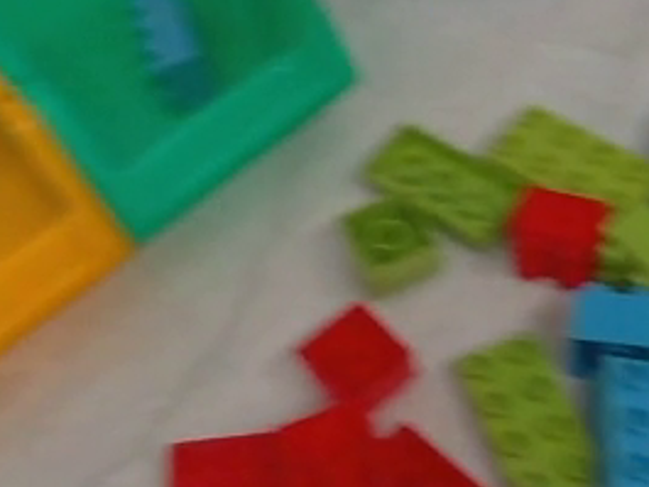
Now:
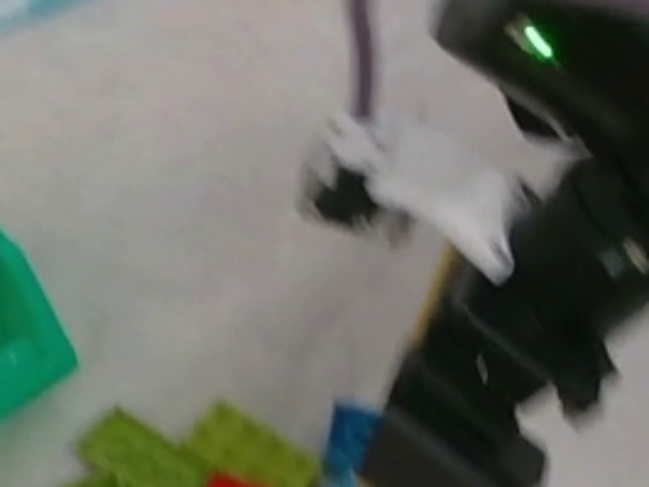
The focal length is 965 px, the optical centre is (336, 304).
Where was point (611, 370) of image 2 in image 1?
moved
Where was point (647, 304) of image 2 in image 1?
moved
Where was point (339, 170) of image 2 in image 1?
out of view
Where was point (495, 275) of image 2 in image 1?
moved
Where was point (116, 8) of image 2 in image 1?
out of view
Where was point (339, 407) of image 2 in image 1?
out of view
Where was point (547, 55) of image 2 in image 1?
moved
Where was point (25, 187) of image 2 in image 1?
out of view
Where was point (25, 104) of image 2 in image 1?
out of view
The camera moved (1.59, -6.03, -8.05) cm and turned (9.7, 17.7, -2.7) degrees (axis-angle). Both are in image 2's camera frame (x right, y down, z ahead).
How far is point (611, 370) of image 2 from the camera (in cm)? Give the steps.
In image 1: it moved, so can't triangulate
Depth by eye ≈ 32.8 cm
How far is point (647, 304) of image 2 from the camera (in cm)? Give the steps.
In image 1: it moved, so can't triangulate
Depth by eye ≈ 30.8 cm
